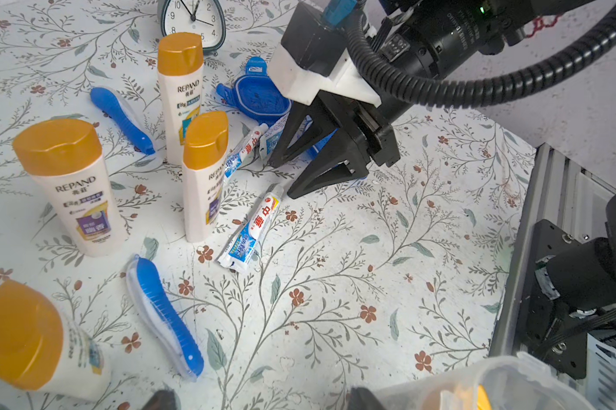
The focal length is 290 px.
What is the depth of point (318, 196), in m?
0.34
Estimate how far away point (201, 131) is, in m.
0.19
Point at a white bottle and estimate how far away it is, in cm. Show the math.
Pixel: (181, 46)
Opposite edges: (161, 99), (200, 99)
Apparent size = 200 − 161 = 39 px
Real size ≈ 3.4 cm
Distance from the camera = focal length × real size ÷ apparent size = 290 × 3.4 ÷ 39 = 25.3 cm
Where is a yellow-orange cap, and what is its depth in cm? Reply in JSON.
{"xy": [58, 146], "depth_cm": 16.4}
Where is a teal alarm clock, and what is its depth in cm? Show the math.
Pixel: (189, 6)
Opposite edges: (158, 14), (223, 14)
Apparent size = 223 − 158 = 65 px
Real size ≈ 8.2 cm
Distance from the camera = focal length × real size ÷ apparent size = 290 × 8.2 ÷ 65 = 36.6 cm
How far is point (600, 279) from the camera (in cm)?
29.3
